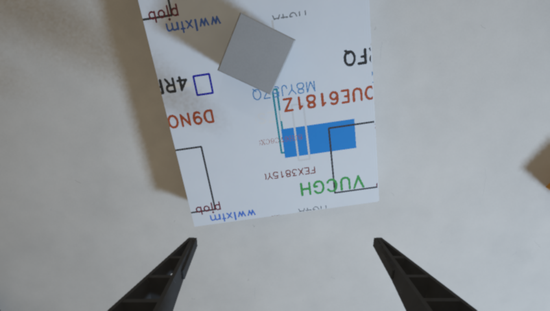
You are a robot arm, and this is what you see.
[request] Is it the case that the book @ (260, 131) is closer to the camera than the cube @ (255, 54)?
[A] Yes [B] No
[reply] [B] No
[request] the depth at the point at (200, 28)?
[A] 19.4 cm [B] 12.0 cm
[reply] [A] 19.4 cm
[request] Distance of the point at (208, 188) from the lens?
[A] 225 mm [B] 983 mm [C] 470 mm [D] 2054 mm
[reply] [A] 225 mm
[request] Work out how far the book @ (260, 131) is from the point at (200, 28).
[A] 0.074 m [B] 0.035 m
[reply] [A] 0.074 m
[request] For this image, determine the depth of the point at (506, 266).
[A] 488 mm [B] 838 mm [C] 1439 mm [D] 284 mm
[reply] [D] 284 mm
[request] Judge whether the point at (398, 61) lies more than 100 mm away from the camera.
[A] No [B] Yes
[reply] [B] Yes
